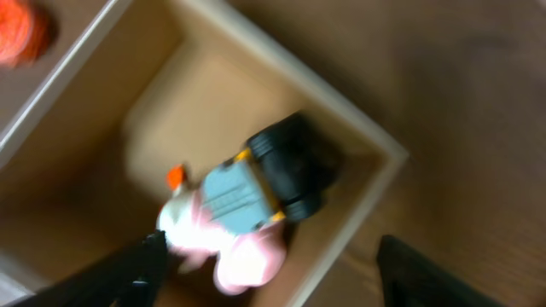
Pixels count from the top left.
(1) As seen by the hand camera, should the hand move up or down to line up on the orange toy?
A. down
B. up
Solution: B. up
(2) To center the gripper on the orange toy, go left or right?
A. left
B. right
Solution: A. left
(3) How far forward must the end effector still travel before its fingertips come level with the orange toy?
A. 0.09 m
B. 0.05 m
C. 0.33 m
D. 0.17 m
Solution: D. 0.17 m
